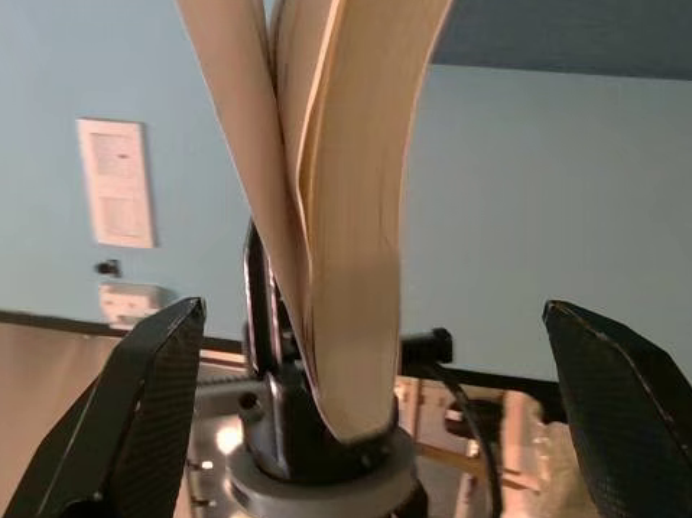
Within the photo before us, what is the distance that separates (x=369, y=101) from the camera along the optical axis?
0.079m

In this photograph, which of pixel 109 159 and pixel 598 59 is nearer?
pixel 598 59

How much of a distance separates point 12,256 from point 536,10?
2.566 feet

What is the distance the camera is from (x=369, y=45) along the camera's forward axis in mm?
74

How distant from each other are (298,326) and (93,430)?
3.7 centimetres

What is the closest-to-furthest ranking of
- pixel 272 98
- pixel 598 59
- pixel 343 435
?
pixel 272 98 < pixel 343 435 < pixel 598 59

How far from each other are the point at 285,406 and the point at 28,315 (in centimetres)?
88.6

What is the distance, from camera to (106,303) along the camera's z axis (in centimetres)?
86.8

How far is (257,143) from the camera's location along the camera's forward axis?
8.5 centimetres

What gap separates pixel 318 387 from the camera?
111mm

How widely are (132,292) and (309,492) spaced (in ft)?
2.409

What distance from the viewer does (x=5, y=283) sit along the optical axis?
2.919 feet

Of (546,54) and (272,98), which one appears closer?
(272,98)

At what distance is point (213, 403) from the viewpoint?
0.609ft

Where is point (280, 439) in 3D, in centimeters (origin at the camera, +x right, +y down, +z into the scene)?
(-1.9, 5.3, 17.5)

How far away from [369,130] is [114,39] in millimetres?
698

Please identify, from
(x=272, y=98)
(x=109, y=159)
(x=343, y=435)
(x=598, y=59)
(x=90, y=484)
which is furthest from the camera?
(x=109, y=159)

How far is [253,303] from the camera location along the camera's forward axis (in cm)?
18.3

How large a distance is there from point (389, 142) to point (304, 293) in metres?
0.029

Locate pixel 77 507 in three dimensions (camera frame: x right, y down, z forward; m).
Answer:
(-0.030, 0.028, 0.065)

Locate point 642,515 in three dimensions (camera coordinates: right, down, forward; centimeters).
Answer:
(3.9, 3.4, 8.0)

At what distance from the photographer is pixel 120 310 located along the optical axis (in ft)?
2.848

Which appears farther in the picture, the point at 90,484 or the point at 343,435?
the point at 343,435
